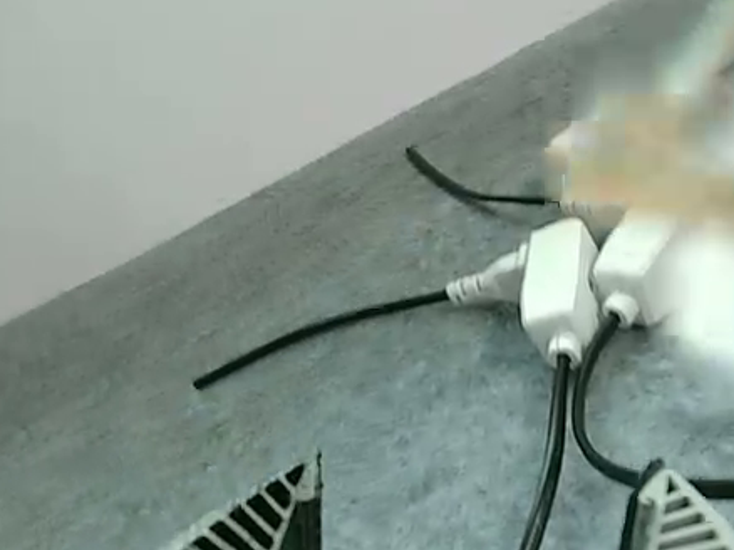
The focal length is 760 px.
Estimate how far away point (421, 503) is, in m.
0.243
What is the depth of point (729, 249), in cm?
26.3
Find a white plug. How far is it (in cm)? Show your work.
Position in the image: (560, 312)
Edges: (521, 292), (592, 290)
Size in the image = sqrt((592 - 521)^2 + (292 - 290)^2) = 71 px
Real size ≈ 2.3 cm
Distance = focal length * real size / size in the image = 760 * 2.3 / 71 = 24.6 cm
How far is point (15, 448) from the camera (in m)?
0.354
